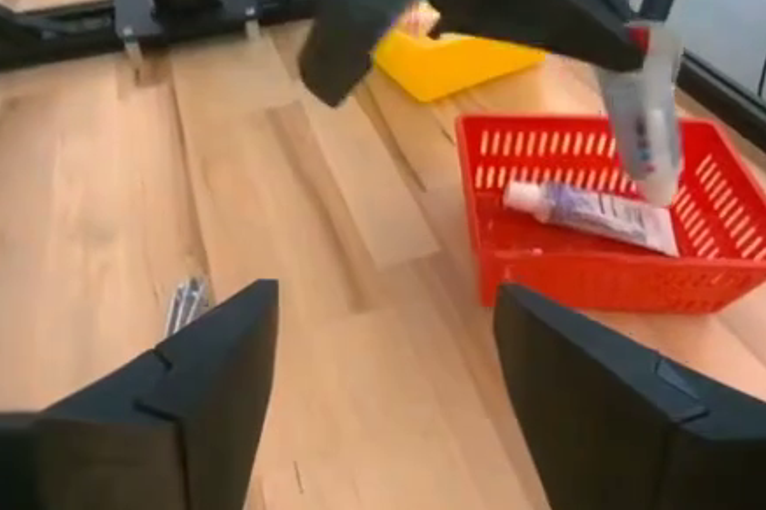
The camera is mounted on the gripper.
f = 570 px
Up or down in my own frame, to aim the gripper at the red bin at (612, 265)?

down

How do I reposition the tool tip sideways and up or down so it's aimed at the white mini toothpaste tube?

right 112 millimetres, up 11 millimetres

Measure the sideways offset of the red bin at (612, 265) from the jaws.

right 116 millimetres

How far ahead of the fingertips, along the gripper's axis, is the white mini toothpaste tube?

about 134 millimetres

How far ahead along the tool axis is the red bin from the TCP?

about 144 millimetres

